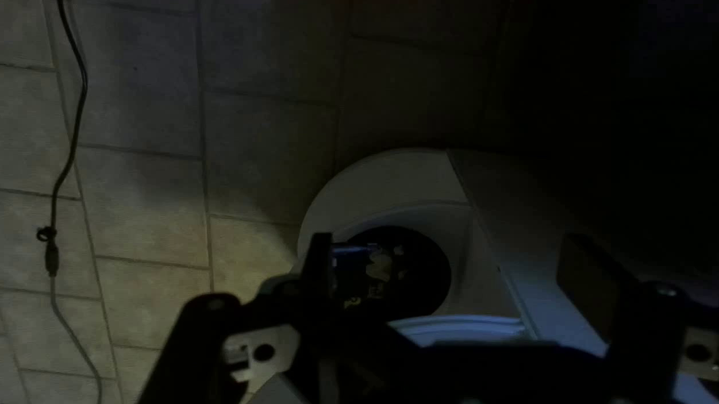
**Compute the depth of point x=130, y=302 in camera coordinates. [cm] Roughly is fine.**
118

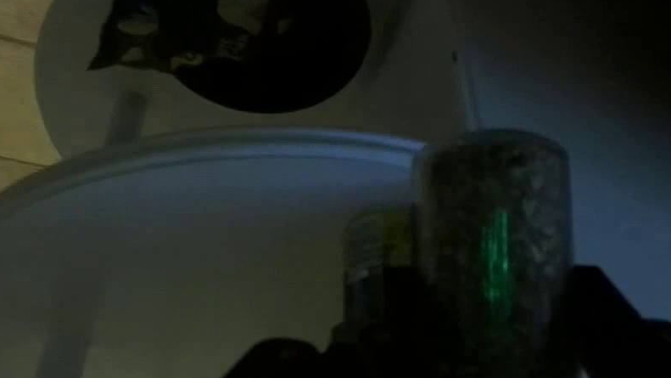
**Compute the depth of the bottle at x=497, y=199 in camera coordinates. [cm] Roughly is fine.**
15

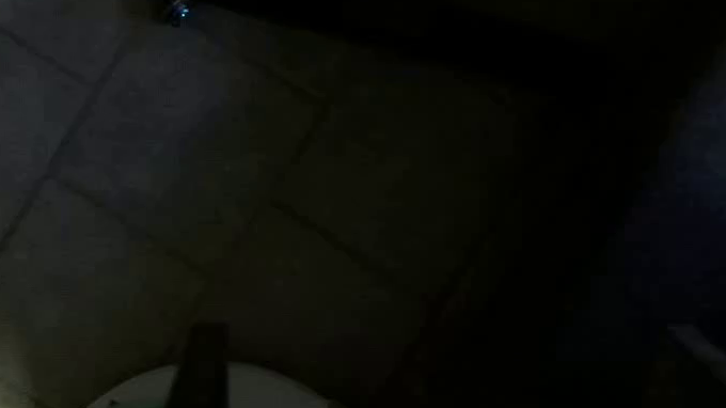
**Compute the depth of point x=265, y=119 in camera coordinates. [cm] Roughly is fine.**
117

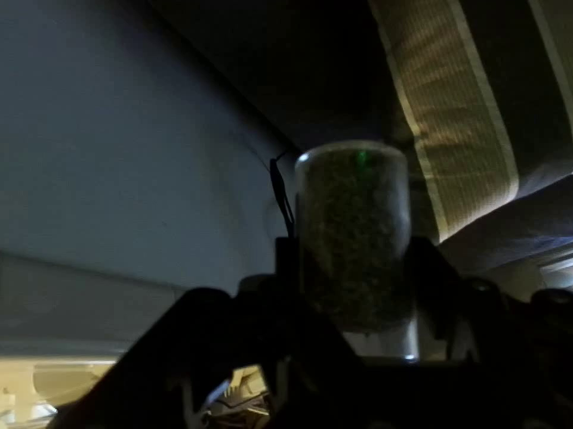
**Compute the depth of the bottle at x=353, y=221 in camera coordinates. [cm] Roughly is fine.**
15

